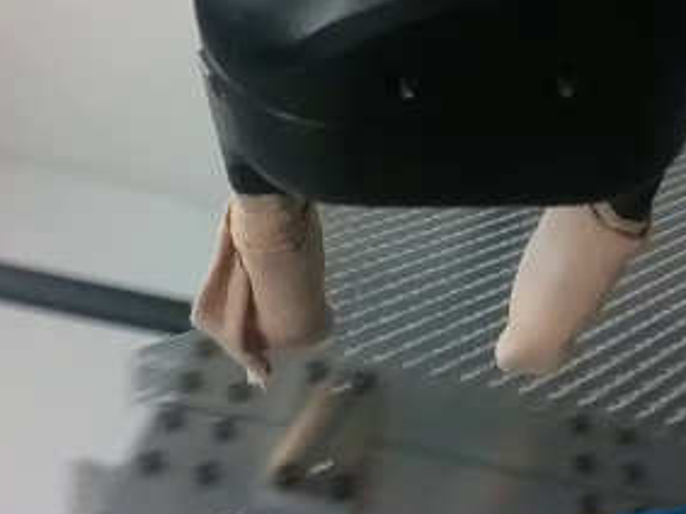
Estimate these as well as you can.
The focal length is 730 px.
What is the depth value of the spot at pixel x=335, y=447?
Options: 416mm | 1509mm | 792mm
416mm
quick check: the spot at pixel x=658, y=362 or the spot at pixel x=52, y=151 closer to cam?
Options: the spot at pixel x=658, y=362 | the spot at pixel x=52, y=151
the spot at pixel x=658, y=362
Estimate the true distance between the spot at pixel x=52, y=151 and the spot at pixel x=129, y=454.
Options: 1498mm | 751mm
1498mm
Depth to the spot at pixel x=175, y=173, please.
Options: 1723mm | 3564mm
1723mm
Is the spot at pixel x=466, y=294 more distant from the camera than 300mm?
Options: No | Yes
Yes
